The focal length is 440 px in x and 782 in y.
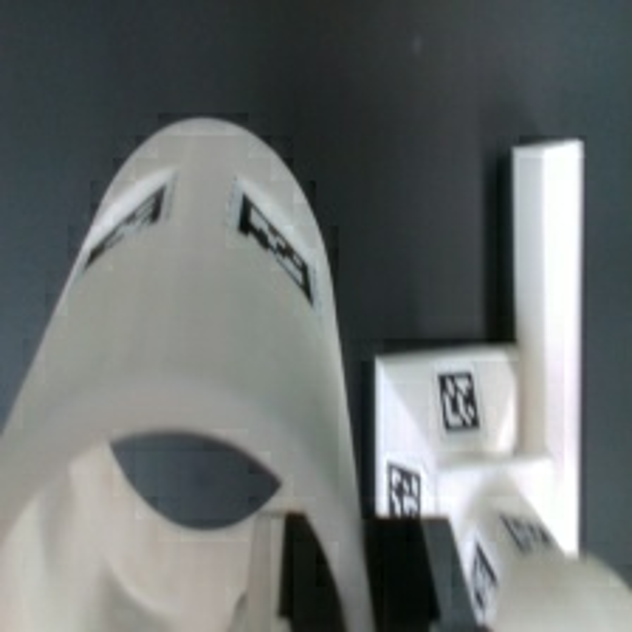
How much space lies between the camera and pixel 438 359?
0.261 meters

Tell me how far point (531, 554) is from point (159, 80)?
215mm

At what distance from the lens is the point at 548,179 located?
0.232 m

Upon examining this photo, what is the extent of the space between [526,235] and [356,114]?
10.3cm

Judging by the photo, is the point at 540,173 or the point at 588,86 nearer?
the point at 540,173

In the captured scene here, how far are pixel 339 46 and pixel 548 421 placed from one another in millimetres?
163

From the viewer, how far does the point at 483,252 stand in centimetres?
26.5

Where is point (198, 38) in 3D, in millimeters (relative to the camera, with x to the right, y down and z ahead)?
(-64, -80, 234)

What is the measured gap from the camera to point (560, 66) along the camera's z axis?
0.256m

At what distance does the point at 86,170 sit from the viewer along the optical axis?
0.773ft

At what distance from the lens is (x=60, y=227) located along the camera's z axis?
0.779 feet

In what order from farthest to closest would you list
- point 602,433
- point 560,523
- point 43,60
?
point 602,433 → point 560,523 → point 43,60

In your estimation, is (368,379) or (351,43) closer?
(351,43)

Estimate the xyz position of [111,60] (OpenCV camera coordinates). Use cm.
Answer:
(-10.8, -7.3, 23.1)

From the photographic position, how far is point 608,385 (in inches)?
11.19

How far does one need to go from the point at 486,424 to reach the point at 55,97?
0.825 ft

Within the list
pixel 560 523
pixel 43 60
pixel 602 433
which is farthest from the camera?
pixel 602 433

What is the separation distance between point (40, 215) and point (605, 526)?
0.358 m

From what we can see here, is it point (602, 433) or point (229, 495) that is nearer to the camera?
point (229, 495)

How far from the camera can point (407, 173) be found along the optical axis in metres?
0.255

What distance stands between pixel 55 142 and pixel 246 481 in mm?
146

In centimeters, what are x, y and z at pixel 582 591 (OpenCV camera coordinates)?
(9.0, 5.4, 15.3)

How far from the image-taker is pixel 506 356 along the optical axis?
0.261 metres
